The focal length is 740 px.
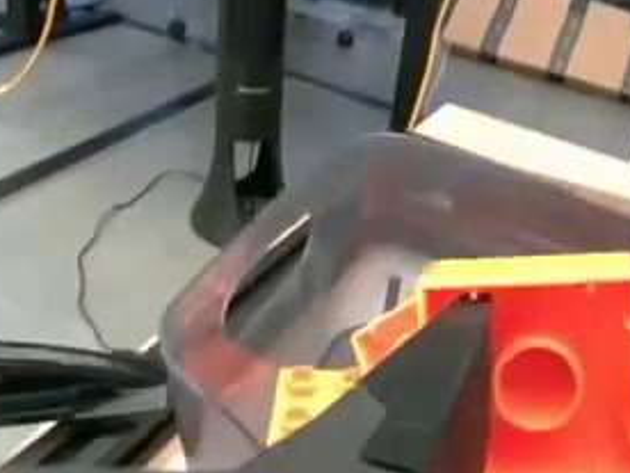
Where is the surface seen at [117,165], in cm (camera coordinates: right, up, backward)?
(-47.2, 17.9, -197.6)

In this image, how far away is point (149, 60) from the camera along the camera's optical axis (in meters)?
2.554

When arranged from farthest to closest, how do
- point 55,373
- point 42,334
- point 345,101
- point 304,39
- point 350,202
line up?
point 304,39, point 345,101, point 42,334, point 350,202, point 55,373

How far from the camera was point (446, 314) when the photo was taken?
0.313ft

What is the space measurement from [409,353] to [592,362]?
0.109ft

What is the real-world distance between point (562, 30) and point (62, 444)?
2.955 metres

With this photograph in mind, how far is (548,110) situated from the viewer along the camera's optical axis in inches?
102.68

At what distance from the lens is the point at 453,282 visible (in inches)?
4.05

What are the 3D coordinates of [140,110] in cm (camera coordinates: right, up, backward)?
(-47.9, 36.1, -224.7)

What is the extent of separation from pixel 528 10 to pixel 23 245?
6.947ft

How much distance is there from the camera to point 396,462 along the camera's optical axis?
0.202 ft

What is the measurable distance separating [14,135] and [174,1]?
1198 mm

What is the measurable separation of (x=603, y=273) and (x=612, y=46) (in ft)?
9.813

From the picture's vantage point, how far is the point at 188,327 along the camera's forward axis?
189 millimetres

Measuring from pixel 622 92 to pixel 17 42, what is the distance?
83.39 inches

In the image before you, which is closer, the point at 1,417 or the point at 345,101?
the point at 1,417

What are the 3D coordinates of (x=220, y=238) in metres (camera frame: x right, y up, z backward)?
(-0.196, -0.003, -1.717)

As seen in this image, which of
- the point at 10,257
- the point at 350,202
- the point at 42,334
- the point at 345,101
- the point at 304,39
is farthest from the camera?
the point at 304,39

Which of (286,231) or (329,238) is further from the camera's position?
(329,238)

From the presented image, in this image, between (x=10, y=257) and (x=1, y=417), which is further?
(x=10, y=257)

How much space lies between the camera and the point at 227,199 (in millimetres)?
1688

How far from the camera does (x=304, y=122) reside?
2.254 meters

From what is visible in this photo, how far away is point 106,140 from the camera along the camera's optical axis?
2083 mm
